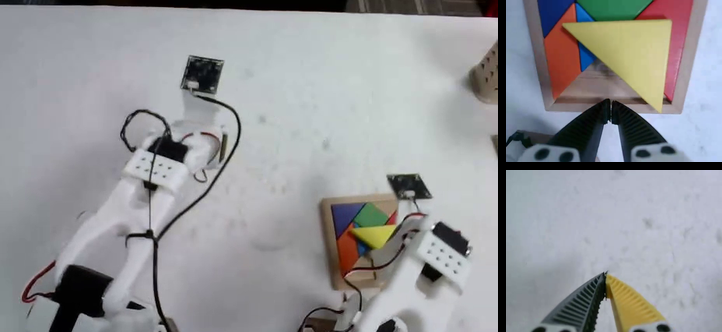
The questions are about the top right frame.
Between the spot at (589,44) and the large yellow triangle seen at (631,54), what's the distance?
around 3.0 cm
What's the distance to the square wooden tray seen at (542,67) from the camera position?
around 12.2 cm
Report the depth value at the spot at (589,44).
around 10.6 cm
